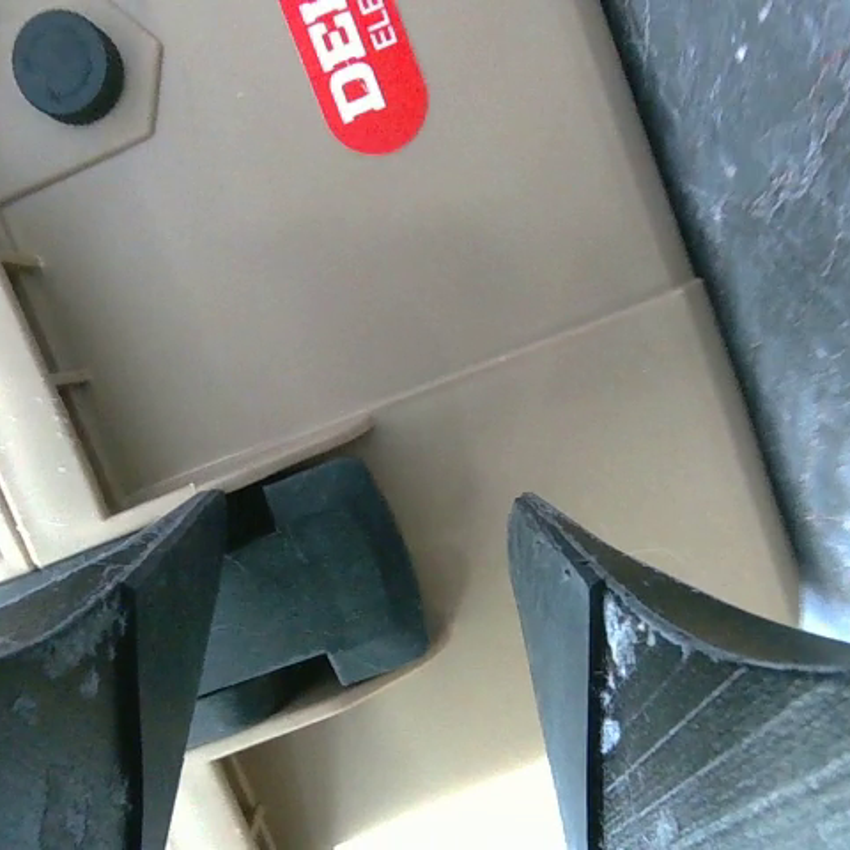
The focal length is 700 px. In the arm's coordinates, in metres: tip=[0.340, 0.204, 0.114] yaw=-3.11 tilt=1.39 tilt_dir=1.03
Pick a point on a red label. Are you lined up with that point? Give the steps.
Red label: pixel (351, 43)
Where the gripper would land, going straight down: (366, 507)
Offset right in the picture ≈ -0.097 m
Offset up in the picture ≈ -0.052 m (measured in the arm's xy plane; from this camera angle, the point appears above the landing spot)
Picture right, in the arm's axes = (cos(yaw), sin(yaw)) = (cos(-3.11), sin(-3.11)) = (-1.000, -0.032)
Picture up, in the arm's axes = (-sin(yaw), cos(yaw)) = (0.032, -1.000)
Move = offset right * picture right + offset up * picture up = -0.097 * (-1.000, -0.032) + (-0.052) * (0.032, -1.000) = (0.095, 0.055) m
Target = tip + move = (0.340, 0.204) + (0.095, 0.055) = (0.435, 0.259) m
Distance to move = sqrt(0.095^2 + 0.055^2) = 0.110 m
Lined up (within 0.02 m)? 0.110 >= 0.02, so no
